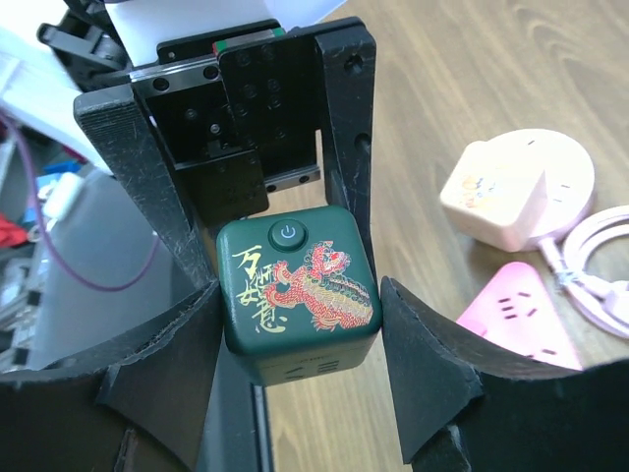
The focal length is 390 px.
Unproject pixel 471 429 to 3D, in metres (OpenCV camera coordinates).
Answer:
(0.025, 0.031, 0.063)

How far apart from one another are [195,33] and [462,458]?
0.534 feet

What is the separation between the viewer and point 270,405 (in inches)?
15.53

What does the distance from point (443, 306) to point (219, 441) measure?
0.27 metres

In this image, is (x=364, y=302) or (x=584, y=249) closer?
(x=364, y=302)

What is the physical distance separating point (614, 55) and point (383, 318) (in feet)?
1.20

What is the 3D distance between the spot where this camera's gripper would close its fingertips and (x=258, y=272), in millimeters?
18

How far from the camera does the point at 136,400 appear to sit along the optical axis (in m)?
0.08

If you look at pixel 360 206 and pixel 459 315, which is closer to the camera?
pixel 360 206

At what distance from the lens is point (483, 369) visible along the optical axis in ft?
0.21

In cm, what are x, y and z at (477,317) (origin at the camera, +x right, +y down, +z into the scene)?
(11.8, 5.7, 28.4)

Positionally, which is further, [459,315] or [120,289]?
[120,289]

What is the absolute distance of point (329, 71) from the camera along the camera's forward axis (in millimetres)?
147

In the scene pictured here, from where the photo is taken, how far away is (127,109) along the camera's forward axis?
137 millimetres

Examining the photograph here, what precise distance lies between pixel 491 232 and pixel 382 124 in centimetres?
23.0

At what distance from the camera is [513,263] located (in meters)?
0.29

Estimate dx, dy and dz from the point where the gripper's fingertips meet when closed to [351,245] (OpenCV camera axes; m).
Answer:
(0.019, -0.017, 0.002)

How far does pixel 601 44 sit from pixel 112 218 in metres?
0.75

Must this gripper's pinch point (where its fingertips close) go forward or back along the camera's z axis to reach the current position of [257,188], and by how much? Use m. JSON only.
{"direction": "forward", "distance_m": 0.053}

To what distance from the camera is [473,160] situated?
0.28m

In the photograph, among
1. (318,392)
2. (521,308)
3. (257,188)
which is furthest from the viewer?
(318,392)

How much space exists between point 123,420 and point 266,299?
0.232ft

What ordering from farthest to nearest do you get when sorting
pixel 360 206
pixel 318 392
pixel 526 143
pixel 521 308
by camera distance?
1. pixel 318 392
2. pixel 526 143
3. pixel 521 308
4. pixel 360 206

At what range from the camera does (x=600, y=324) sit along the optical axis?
27.0 centimetres

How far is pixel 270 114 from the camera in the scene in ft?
0.56

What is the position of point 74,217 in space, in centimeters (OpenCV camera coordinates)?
(-51.3, -4.5, 81.5)

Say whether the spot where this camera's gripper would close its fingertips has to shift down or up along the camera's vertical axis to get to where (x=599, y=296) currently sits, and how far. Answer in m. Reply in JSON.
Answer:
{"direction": "down", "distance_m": 0.021}
